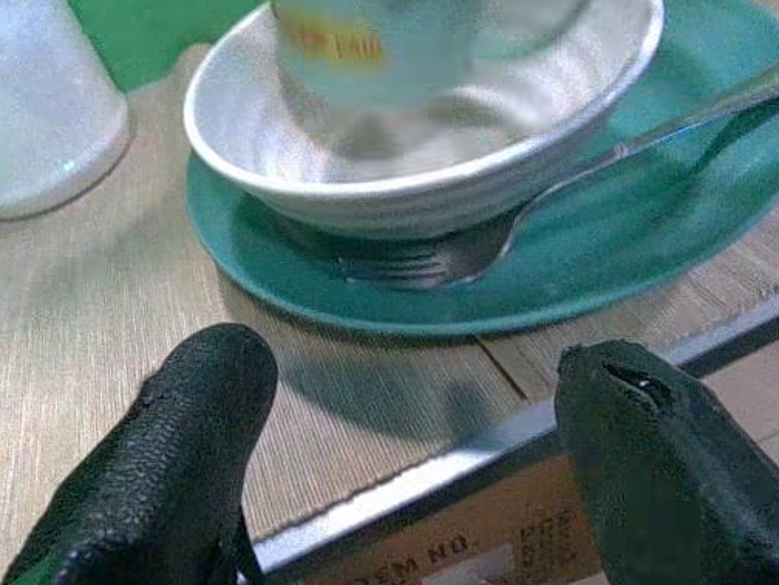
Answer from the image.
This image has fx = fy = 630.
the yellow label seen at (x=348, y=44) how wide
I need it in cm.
Roughly 1.4 cm
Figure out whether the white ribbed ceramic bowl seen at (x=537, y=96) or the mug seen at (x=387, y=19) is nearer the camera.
The mug
